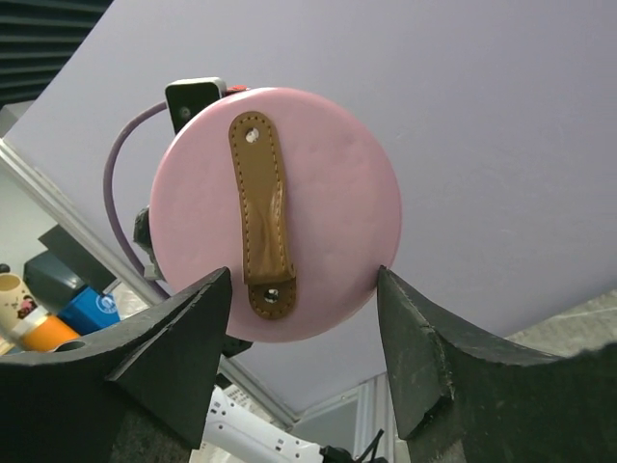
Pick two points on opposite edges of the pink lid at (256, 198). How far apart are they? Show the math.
Real span ≈ 9.8 cm
Endpoints: (178, 135), (373, 291)
Apparent span = √((373 − 178)² + (291 − 135)²) = 250 px
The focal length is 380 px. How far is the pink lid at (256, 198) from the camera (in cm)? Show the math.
Depth = focal length × real span ÷ apparent span = 380 × 9.8 ÷ 250 = 14.9 cm
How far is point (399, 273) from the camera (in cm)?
71.4
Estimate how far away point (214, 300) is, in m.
0.12
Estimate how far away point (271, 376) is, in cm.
90.1
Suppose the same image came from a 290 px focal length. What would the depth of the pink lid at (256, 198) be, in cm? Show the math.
Depth = focal length × real span ÷ apparent span = 290 × 9.8 ÷ 250 = 11.4 cm
